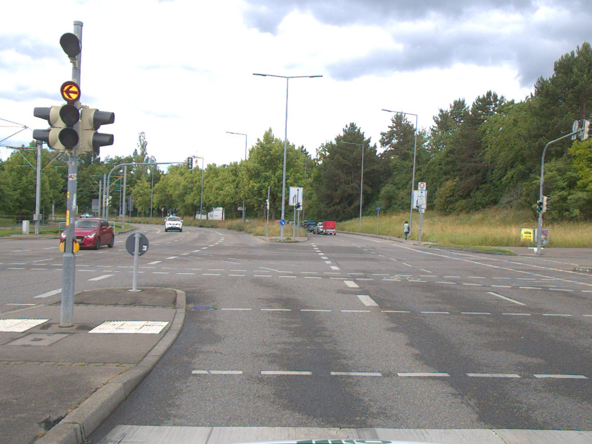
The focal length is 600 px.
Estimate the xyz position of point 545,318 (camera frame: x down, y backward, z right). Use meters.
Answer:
(1.49, -9.63, 4.07)

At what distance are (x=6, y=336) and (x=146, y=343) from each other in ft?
5.95

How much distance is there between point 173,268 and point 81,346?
38.4ft

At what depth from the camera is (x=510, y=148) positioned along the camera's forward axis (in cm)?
5949

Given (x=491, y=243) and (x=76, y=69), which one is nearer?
(x=76, y=69)

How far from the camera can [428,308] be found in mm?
10533

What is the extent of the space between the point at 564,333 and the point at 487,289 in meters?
5.34

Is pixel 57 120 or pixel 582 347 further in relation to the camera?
pixel 57 120

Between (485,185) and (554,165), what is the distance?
2037cm

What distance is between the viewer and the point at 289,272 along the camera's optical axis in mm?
17636

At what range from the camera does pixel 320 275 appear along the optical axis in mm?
16821

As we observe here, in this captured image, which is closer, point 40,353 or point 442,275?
point 40,353

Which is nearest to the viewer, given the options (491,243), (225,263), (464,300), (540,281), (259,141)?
(464,300)

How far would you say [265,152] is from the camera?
204 feet

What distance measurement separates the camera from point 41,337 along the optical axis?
294 inches

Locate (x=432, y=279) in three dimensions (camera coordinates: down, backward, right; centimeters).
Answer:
(148, -1622, 373)

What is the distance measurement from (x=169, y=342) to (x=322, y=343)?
6.16ft

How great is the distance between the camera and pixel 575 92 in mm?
51651

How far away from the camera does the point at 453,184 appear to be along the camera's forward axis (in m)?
70.2

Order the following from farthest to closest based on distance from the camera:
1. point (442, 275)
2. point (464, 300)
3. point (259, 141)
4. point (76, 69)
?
point (259, 141) → point (442, 275) → point (464, 300) → point (76, 69)

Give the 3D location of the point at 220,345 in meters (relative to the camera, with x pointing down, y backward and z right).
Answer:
(1.45, -7.40, -0.93)

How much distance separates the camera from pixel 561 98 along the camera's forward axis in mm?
54358

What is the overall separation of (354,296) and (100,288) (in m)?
5.27
